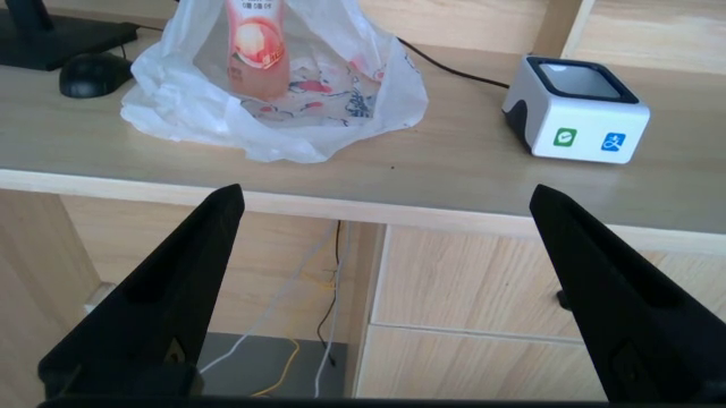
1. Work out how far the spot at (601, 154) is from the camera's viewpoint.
343mm
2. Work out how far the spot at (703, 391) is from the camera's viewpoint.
63mm
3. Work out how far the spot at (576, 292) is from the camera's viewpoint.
101mm
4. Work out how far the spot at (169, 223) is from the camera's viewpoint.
926mm
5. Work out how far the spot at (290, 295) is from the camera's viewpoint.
1038mm
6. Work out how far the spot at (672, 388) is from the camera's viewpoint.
69mm
